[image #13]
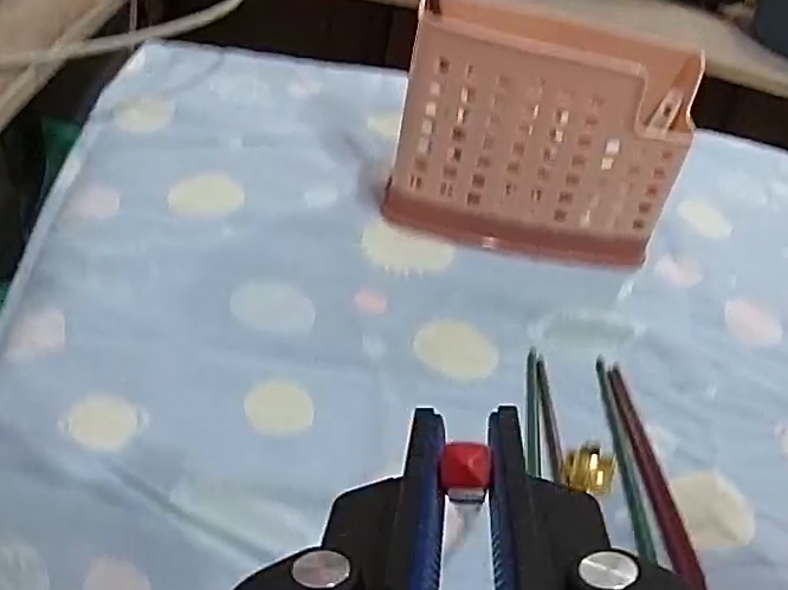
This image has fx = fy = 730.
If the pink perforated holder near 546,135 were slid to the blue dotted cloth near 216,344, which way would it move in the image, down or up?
Down.
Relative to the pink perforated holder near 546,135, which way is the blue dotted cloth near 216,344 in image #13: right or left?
Left.
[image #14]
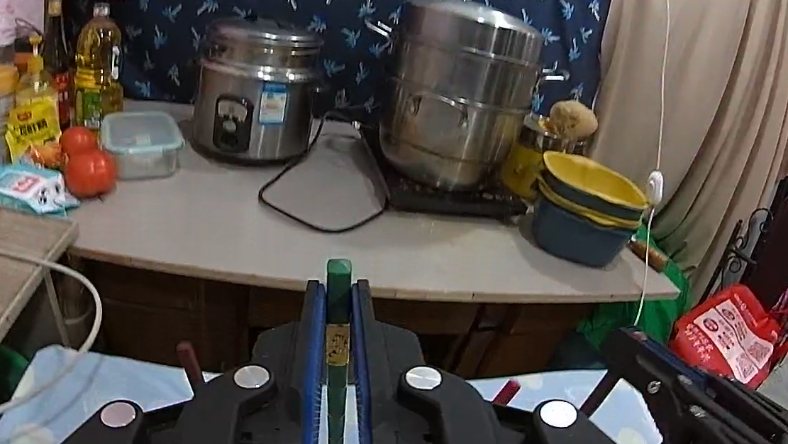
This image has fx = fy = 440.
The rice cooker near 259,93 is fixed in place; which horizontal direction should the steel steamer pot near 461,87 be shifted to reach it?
Left.
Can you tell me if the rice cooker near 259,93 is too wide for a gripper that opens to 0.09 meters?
Yes.
